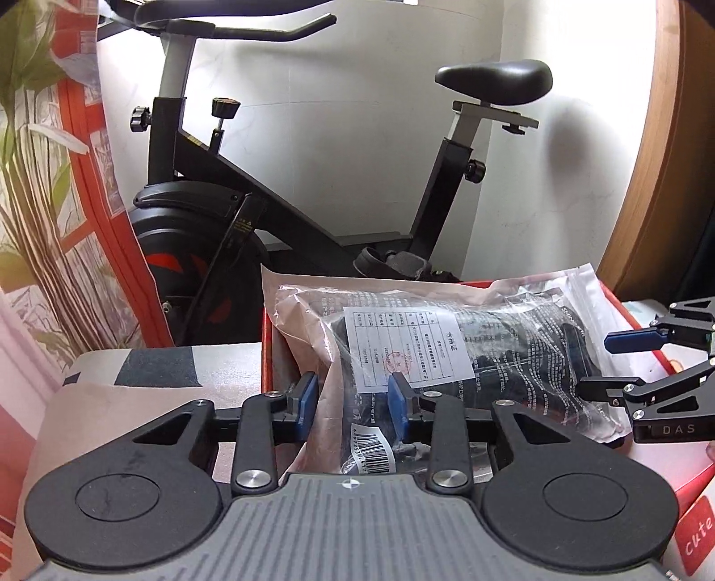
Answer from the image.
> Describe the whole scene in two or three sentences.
A dark item sealed in a clear plastic bag with printed labels sits in an open red box, with black gripper jaws with blue tips in front of it and another at the right. Behind it, a black exercise bike stands against a pale wall. A curtain with a plant print hangs on the left, and a wooden frame is on the right.
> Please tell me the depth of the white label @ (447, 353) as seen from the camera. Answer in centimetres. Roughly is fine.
Roughly 18 centimetres.
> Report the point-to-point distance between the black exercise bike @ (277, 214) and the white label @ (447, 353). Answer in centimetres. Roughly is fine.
Around 56 centimetres, point to point.
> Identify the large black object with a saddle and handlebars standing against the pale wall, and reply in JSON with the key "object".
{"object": "exercise bike"}
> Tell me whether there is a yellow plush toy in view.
No, there is no yellow plush toy in view.
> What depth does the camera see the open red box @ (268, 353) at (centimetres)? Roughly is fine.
It's 18 centimetres away.
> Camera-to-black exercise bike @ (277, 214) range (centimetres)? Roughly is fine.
I'd say 66 centimetres.
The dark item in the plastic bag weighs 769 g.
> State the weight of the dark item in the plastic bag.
769 g
